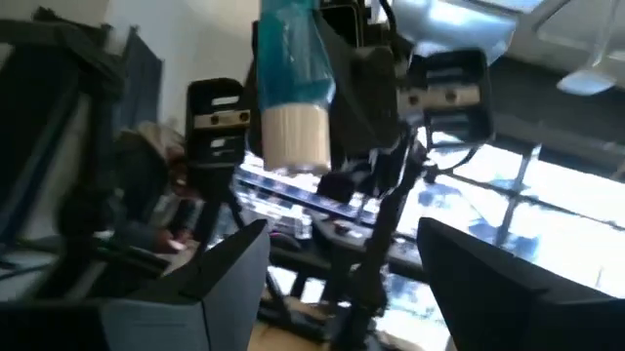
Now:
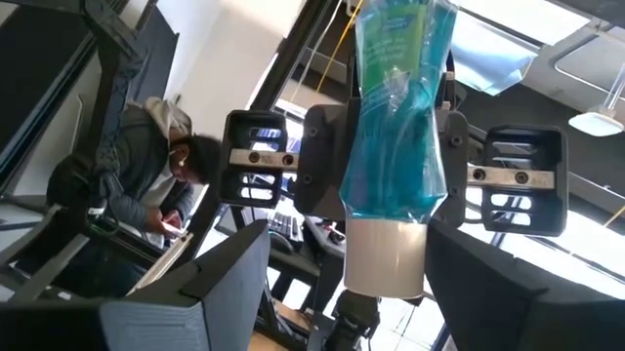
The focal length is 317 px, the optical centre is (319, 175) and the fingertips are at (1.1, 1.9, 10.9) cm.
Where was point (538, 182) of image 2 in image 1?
[466, 98]
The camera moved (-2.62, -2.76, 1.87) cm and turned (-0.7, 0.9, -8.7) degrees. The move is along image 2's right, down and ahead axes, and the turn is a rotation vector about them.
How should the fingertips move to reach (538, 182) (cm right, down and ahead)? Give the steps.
Same point in image 1: (466, 98)
Lens distortion: small
Corrected for the turn = (466, 98) rotated by (0.7, -0.9, 8.7) degrees = (471, 117)
Shift in x = 471 − 538 = -67 px
Pixels from centre = 471 − 319 = 152 px
Depth = (focal length × move right − pixels from centre × move ahead) / shift = (317 × (-2.62) − 152 × 1.87) / (-67) = (-830.54 − 284.24) / (-67) = -1114.78 / (-67) = 16.6 cm
Right of the camera ≈ 11.6 cm
Down from the camera ≈ 0.4 cm
From the fingertips = (right, down, depth) − fingertips = (11.6, 0.4, 16.6) − (1.1, 1.9, 10.9) = (10.5, -1.5, 5.7) cm
Between the fingers? no
